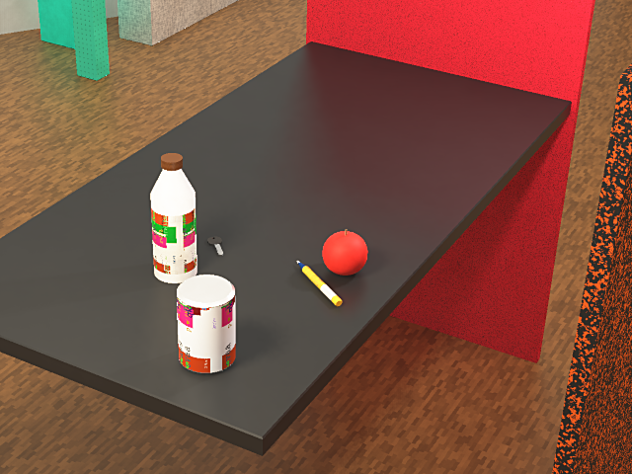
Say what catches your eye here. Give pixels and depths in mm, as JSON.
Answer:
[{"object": "bottle", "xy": [174, 223], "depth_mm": 1665}]

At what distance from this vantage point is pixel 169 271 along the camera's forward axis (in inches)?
67.14

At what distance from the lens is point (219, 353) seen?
59.73 inches

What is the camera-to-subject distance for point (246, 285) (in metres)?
1.715

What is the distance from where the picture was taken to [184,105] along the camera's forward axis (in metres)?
3.769

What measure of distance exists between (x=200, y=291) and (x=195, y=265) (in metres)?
0.230

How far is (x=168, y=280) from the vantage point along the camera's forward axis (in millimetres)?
1715

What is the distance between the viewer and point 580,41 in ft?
7.412

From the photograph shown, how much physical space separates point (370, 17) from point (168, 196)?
955mm

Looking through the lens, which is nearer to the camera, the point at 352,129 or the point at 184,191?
the point at 184,191

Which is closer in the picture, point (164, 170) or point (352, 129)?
point (164, 170)

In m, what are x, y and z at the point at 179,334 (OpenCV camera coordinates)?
(-0.175, 0.125, 1.523)

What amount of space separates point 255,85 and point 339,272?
72.4 cm

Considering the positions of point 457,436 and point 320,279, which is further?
point 457,436

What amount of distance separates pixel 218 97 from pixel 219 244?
2.078 metres

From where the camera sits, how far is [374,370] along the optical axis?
102.18 inches

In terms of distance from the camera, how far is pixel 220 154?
81.72 inches

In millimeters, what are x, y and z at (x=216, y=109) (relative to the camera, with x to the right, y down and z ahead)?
(-187, -241, 2239)
